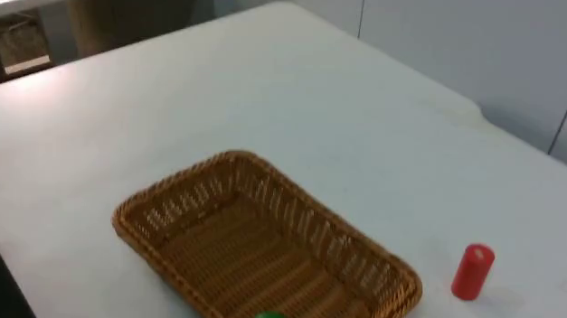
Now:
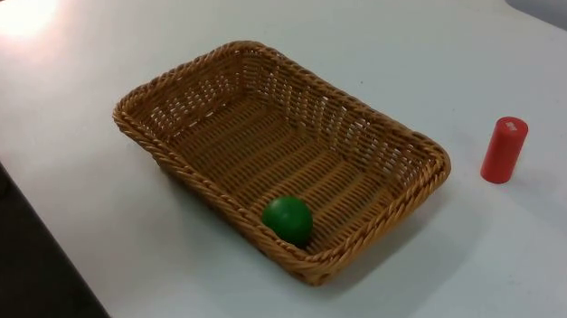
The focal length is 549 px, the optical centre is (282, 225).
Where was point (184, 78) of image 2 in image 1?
[181, 183]
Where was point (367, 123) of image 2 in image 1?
[348, 239]
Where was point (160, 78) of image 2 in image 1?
[158, 183]
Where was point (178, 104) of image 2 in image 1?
[173, 206]
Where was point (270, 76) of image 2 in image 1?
[261, 184]
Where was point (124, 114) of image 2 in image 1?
[122, 220]
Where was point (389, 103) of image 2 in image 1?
[369, 212]
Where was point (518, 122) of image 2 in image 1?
[486, 250]
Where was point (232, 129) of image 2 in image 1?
[223, 231]
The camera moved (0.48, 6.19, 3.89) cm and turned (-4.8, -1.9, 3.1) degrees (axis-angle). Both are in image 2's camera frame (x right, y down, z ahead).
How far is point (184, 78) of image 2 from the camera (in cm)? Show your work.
Match in image 1: (181, 183)
Lens distortion: small
Without the rotation = (181, 183) rotated by (4.8, 1.9, -3.1) degrees = (195, 142)
Disparity in y = 142 - 78 = 64 px
Pixels from centre = 142 - 225 = -83 px
Depth = (focal length × move down - pixels from centre × move ahead) / disparity = (549 × 6.19 - (-83) × 3.89) / 64 = (3398.31 - (-322.87)) / 64 = 3721.18 / 64 = 58.1 cm
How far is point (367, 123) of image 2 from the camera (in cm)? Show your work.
Match in image 1: (348, 239)
Lens distortion: small
Without the rotation = (348, 239) rotated by (4.8, 1.9, -3.1) degrees = (366, 189)
Disparity in y = 189 - 123 = 66 px
Pixels from centre = 189 - 225 = -36 px
Depth = (focal length × move down - pixels from centre × move ahead) / disparity = (549 × 6.19 - (-36) × 3.89) / 66 = (3398.31 - (-140.04)) / 66 = 3538.35 / 66 = 53.6 cm
